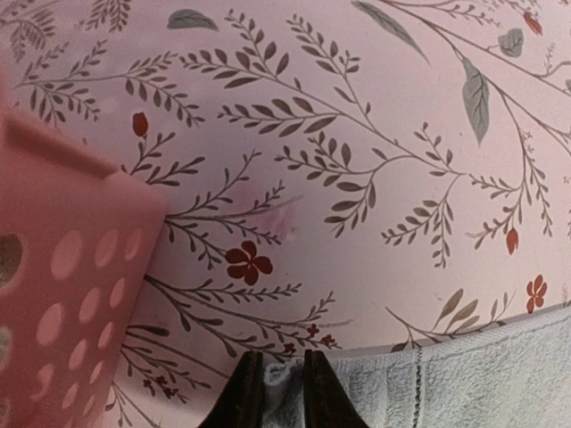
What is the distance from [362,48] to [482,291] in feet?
0.35

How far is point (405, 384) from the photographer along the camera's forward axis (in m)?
0.10

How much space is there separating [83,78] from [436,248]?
0.515 feet

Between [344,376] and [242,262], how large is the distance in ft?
0.18

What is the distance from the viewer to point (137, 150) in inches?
3.94

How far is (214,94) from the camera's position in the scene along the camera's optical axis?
10.2 cm

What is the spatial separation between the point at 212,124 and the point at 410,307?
3.76 inches

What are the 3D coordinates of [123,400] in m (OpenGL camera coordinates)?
(-0.063, -0.076, -0.093)

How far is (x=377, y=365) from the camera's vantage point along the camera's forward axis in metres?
0.10

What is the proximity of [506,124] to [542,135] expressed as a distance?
26 millimetres

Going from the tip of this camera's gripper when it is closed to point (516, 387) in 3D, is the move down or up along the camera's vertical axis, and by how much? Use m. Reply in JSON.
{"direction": "down", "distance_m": 0.030}

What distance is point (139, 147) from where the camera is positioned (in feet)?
0.33

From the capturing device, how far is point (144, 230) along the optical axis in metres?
0.08

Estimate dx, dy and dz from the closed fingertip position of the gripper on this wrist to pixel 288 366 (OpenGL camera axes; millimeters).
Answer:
(2, -2, -2)

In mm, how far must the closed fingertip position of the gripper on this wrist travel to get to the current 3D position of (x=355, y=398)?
31

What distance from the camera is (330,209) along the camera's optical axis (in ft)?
0.33

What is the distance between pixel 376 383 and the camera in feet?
0.31

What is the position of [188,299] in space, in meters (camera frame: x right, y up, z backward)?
(-0.032, -0.030, -0.097)

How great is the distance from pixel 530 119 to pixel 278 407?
0.16 meters

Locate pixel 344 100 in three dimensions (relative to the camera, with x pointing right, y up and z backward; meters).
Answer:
(0.022, 0.039, -0.103)

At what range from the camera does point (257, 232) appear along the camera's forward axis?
0.326ft

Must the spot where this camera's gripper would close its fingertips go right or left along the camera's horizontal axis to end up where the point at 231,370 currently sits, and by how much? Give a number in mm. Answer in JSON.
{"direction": "left", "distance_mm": 18}
